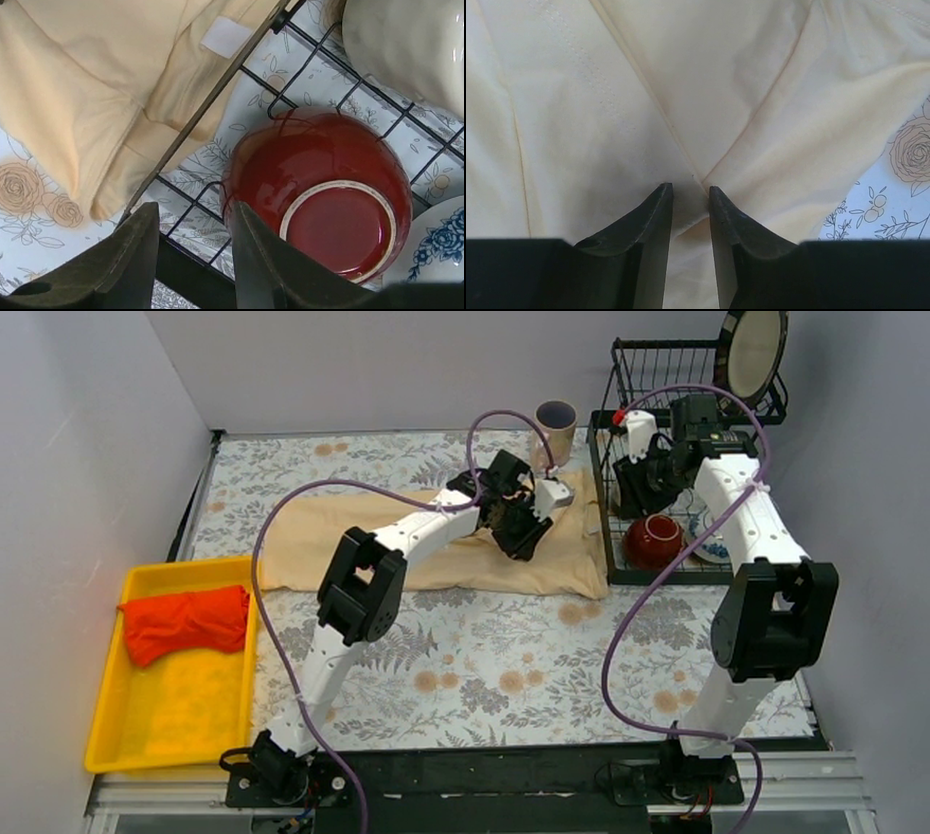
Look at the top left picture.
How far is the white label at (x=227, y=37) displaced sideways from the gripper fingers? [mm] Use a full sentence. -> The TCP must translate sideways to align with the white label at (x=227, y=37), by 19 mm right.
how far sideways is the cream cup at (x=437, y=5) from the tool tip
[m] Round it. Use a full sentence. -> The left/right gap between the gripper fingers and the cream cup at (x=437, y=5) measures 0.10 m right.
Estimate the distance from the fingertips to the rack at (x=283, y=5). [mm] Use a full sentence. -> The gap between the jaw tips and the rack at (x=283, y=5) is about 116 mm.
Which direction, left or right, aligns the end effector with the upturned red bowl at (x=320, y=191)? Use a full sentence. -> Relative to the gripper, the upturned red bowl at (x=320, y=191) is on the right.
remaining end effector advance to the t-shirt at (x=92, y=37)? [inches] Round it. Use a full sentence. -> The t-shirt at (x=92, y=37) lies ahead of the gripper tips, along the gripper axis, by 6 in.
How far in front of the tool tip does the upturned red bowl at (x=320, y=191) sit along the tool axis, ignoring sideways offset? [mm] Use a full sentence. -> The axial distance from the jaws to the upturned red bowl at (x=320, y=191) is 41 mm.
